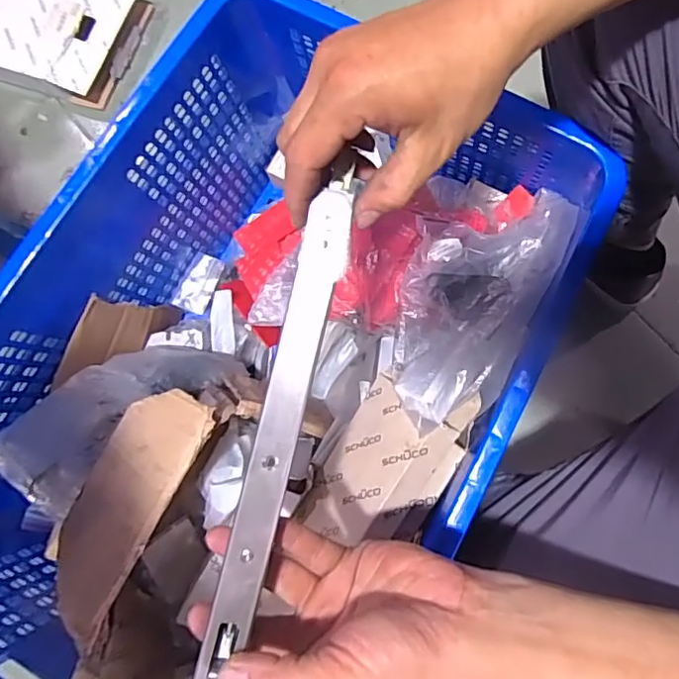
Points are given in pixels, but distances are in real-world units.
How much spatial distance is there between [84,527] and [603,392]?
1.937ft

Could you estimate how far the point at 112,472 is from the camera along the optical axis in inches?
19.91

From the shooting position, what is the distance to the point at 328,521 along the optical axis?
19.08 inches

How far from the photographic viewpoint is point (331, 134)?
0.267 m

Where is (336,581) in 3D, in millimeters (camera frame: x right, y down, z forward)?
(1, 141, 362)

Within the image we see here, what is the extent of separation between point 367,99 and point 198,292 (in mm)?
499

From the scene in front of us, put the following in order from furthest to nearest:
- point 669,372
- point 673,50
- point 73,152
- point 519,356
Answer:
point 73,152 → point 669,372 → point 519,356 → point 673,50

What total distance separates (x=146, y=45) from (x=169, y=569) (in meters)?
0.748

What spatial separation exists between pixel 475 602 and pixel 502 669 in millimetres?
32

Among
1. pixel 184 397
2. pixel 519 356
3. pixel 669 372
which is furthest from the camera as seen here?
pixel 669 372

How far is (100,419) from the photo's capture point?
57.9 cm

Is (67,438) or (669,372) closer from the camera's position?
(67,438)

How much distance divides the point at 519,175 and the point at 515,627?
16.10 inches

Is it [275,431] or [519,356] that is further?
[519,356]

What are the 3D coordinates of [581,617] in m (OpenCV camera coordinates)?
(0.135, 0.150, 0.320)

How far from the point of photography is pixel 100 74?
83.3 centimetres

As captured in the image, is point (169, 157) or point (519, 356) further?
point (169, 157)

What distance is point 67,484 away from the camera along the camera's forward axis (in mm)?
590

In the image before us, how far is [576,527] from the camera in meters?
0.422

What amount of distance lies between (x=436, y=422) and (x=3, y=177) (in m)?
0.780

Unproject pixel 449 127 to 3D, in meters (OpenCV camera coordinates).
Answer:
(0.056, -0.108, 0.267)

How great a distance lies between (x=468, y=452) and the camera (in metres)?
0.469

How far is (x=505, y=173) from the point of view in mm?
557
